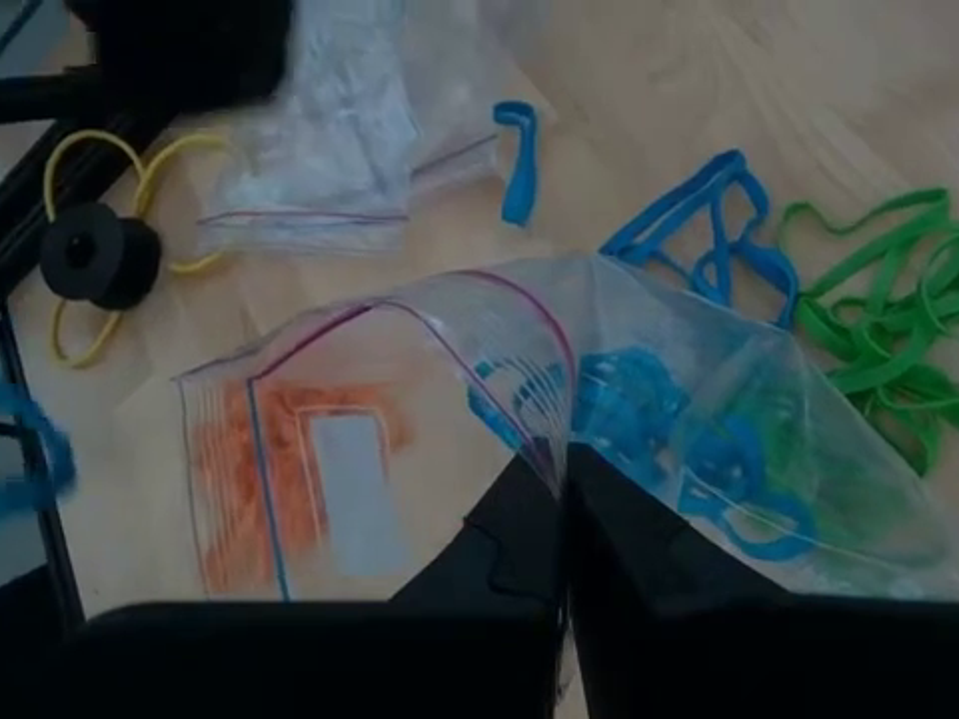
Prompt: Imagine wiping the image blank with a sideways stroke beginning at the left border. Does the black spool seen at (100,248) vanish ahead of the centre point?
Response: Yes.

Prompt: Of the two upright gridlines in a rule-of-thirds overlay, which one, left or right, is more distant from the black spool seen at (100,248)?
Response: Right.

